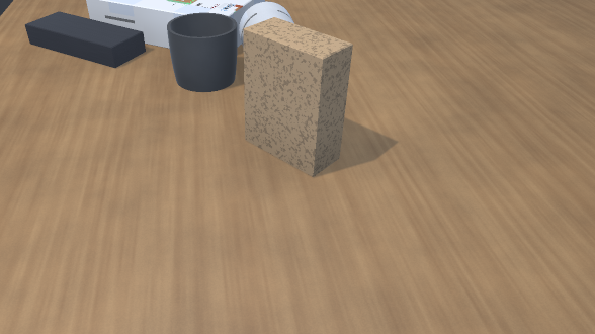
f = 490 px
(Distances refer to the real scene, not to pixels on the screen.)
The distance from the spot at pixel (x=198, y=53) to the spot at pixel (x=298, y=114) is 13.0 centimeters.
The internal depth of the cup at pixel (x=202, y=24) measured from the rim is 4.7 centimeters.
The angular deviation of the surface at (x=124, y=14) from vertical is 0 deg.
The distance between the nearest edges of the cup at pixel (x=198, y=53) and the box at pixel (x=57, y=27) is 5.6 centimeters.
